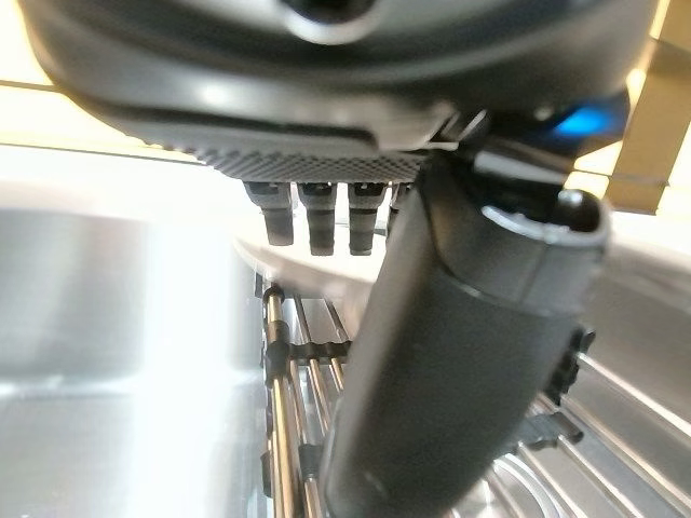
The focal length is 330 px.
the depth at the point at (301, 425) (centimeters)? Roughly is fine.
15 cm
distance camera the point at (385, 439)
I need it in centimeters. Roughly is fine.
7 cm
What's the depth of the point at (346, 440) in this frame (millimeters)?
81 mm
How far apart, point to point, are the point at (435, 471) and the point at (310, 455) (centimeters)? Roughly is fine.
9 cm
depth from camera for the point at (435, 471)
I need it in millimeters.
70 mm
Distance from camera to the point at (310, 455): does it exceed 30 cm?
no
